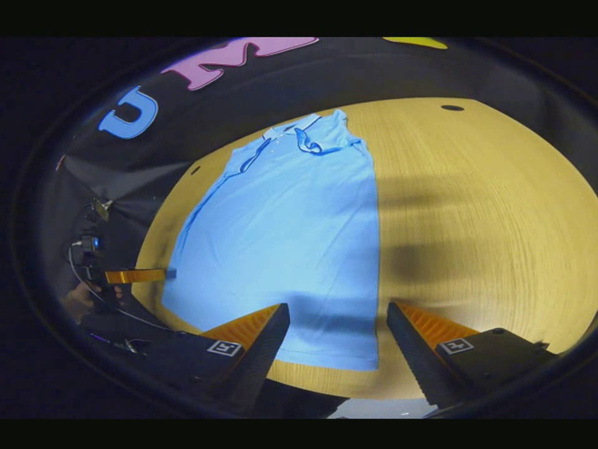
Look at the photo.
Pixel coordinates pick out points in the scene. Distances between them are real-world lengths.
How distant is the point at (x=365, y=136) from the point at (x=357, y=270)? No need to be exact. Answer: My estimate is 10 in.
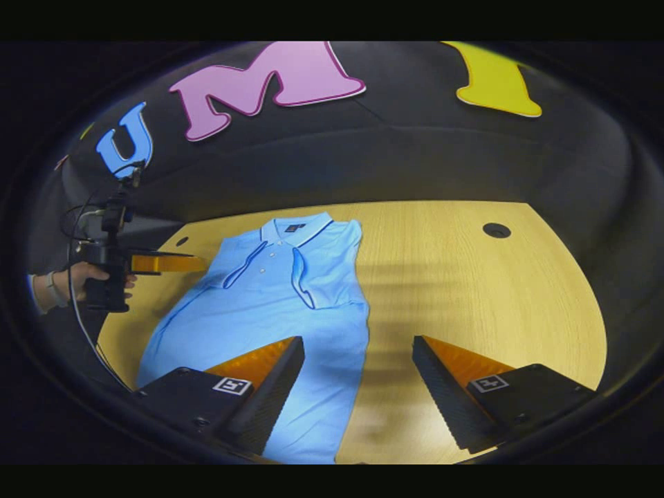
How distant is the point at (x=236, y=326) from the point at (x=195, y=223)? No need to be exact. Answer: My estimate is 23 in.
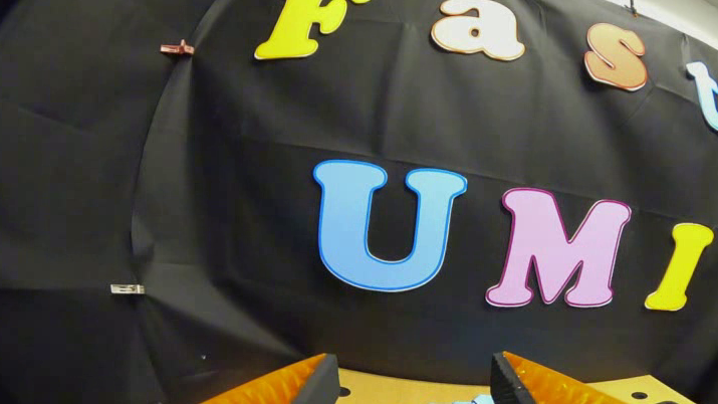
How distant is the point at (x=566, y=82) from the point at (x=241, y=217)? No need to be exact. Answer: My estimate is 35 in.
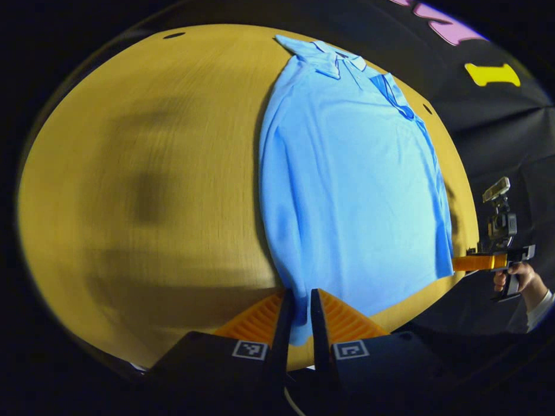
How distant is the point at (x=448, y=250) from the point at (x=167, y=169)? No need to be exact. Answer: My estimate is 15 in.
